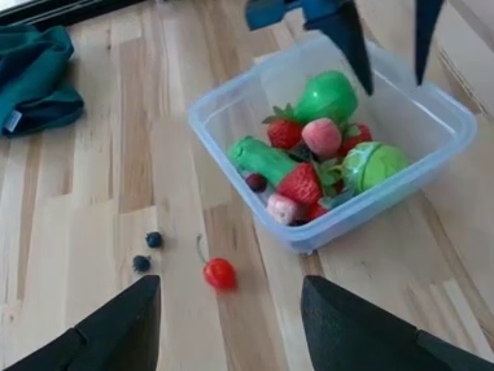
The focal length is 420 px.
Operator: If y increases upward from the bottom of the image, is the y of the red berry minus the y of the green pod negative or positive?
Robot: negative
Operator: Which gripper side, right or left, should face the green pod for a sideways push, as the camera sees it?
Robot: right
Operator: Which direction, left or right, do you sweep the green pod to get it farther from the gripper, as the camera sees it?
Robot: right
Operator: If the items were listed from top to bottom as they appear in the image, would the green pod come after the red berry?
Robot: no
